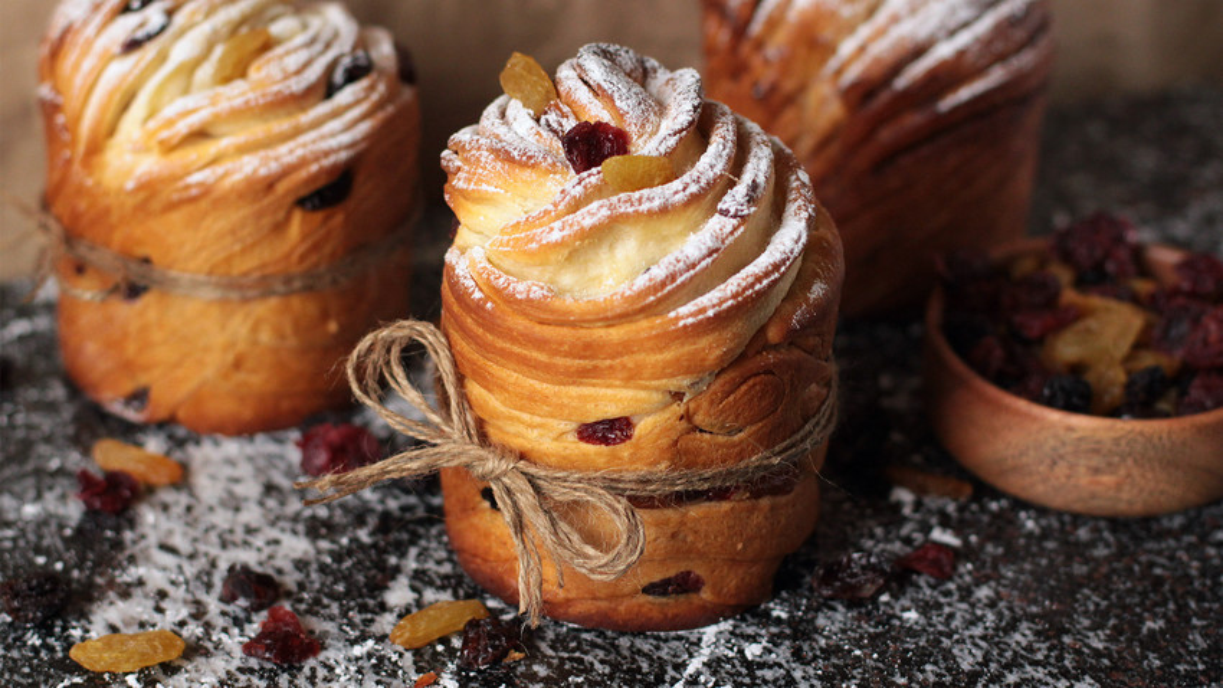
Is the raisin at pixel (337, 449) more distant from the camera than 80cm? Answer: no
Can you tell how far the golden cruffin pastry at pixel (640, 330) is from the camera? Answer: I'd estimate 28.7cm.
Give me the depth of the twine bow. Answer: It's about 30.4cm away.
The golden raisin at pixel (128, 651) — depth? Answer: Looks like 31.3cm.
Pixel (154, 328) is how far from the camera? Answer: That's 36.9cm.
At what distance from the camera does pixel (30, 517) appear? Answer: Estimated at 35.1cm.
